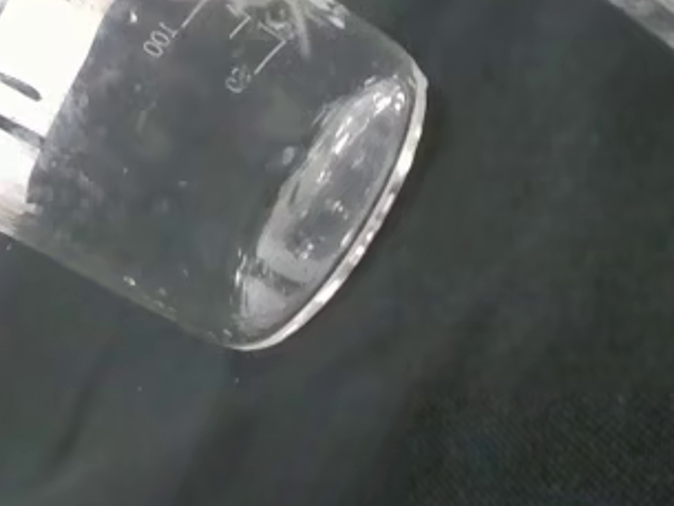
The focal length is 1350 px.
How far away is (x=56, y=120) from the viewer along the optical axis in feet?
0.688

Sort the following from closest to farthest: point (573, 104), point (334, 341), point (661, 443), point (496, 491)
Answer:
point (661, 443)
point (496, 491)
point (573, 104)
point (334, 341)

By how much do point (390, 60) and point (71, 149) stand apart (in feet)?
0.186

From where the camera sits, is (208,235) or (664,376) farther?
(208,235)

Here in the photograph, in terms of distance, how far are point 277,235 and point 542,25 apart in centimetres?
5.5

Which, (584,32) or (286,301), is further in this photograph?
(286,301)

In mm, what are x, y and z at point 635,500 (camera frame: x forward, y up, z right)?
(130, -24, 29)

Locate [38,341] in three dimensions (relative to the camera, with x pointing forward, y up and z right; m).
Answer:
(0.400, -0.026, -0.086)

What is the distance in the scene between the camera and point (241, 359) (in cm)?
24.4

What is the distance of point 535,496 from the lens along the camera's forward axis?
0.144 m

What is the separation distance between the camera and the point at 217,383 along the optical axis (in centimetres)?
24.8

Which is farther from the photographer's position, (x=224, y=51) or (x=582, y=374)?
(x=224, y=51)

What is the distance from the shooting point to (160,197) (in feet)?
0.713

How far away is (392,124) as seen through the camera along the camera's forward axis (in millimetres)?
225

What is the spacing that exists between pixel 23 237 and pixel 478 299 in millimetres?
83

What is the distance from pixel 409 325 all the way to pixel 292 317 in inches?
1.55

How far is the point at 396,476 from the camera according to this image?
173mm

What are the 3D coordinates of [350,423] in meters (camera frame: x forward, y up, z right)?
(0.192, -0.024, 0.002)

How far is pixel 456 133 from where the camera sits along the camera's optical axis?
21.4 cm

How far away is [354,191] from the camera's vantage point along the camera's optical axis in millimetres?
221

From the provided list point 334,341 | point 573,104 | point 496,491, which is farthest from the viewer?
point 334,341

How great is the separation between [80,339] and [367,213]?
0.156 m

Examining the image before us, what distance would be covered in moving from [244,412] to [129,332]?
9.7cm
